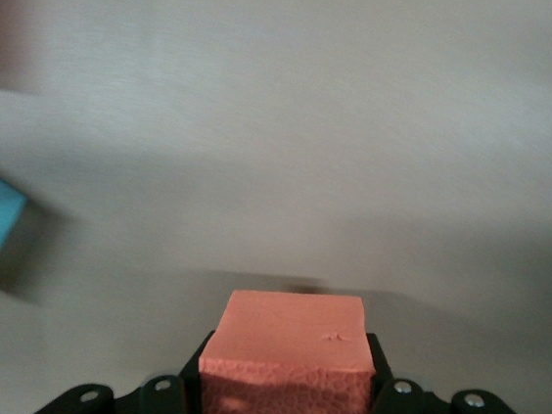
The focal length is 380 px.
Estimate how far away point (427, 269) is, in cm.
21.6
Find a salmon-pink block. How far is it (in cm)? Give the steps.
Pixel: (286, 364)
Opposite edges: (200, 370), (374, 370)
Size in the image = 374 − 200 = 174 px
True size ≈ 5.7 cm
Distance from the camera = focal length × true size ÷ size in the image = 380 × 5.7 ÷ 174 = 12.4 cm
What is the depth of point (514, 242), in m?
0.212
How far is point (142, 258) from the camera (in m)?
0.219
